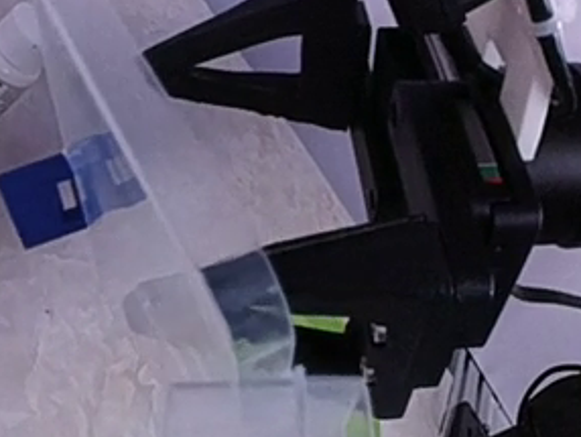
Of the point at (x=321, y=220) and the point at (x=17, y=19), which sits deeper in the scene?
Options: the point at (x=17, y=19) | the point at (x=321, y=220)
the point at (x=321, y=220)

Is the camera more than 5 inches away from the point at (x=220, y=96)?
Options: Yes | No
Yes

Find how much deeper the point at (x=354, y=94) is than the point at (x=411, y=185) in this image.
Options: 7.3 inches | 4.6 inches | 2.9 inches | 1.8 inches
2.9 inches

